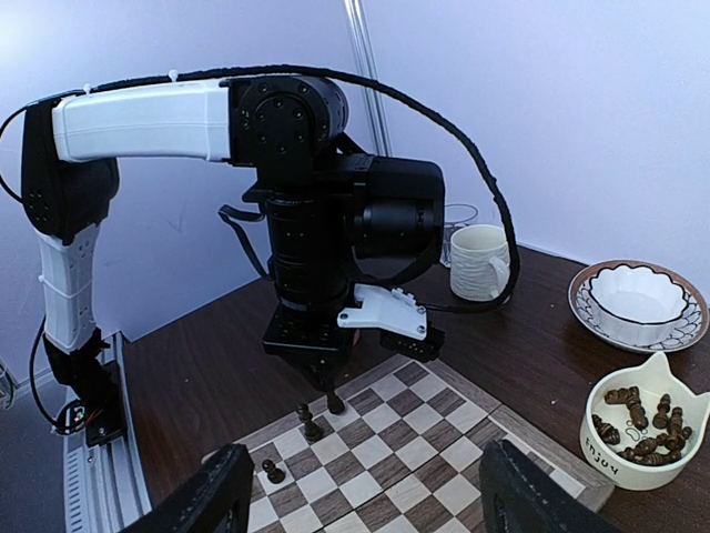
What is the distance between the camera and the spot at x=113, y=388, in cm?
It's 47.7 cm away.

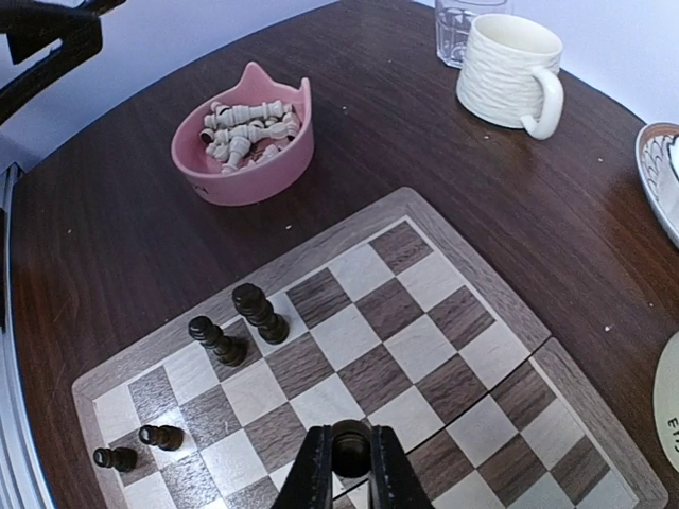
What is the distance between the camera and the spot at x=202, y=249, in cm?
It's 27.1 cm away.

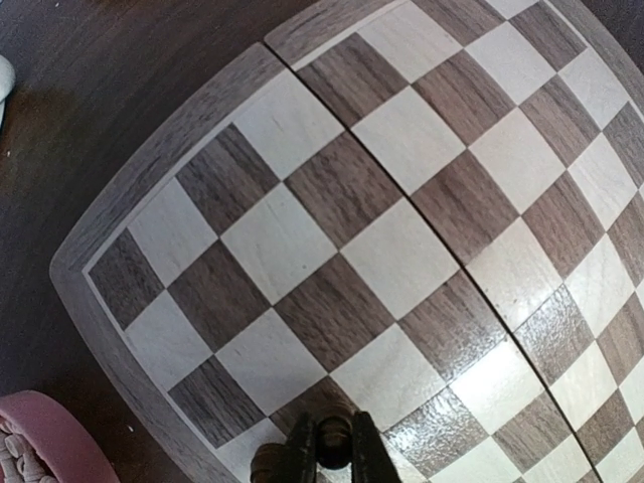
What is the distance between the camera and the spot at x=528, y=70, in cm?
It's 10.7 cm away.

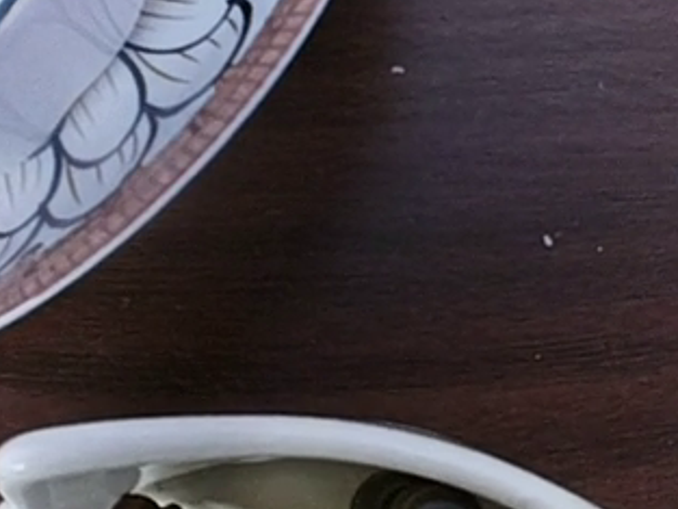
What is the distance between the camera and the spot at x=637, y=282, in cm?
It's 12.6 cm away.

